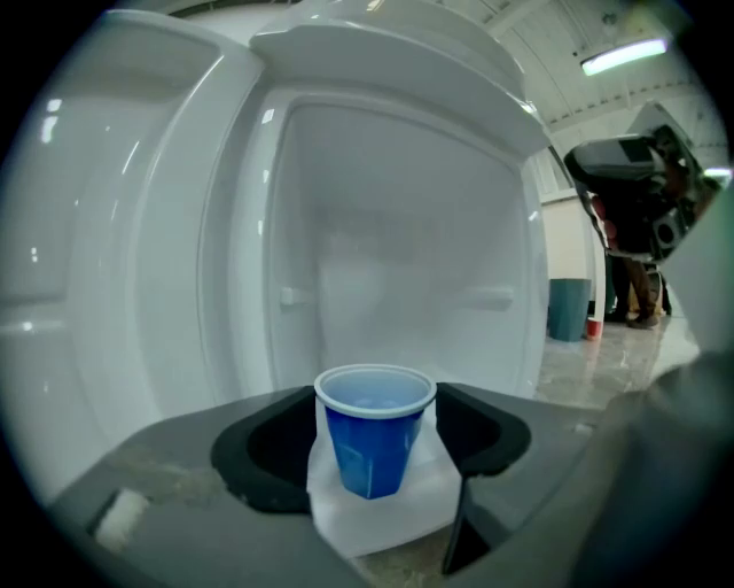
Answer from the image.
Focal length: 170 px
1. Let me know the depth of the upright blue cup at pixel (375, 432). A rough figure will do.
The camera is 81mm from the upright blue cup at pixel (375, 432).
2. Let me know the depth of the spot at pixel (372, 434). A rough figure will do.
The camera is 81mm from the spot at pixel (372, 434).
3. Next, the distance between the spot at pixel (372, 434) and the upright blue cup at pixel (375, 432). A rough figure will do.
They're about 3mm apart.
